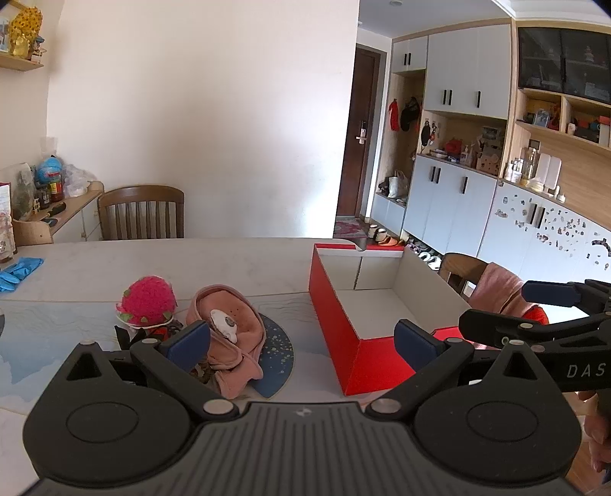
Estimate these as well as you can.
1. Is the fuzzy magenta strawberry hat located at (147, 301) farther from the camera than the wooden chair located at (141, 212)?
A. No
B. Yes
A
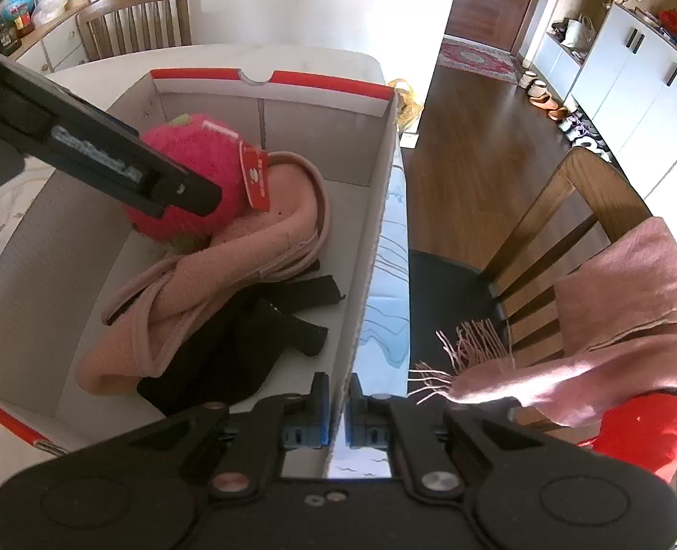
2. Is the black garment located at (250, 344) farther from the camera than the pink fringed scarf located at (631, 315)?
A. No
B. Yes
A
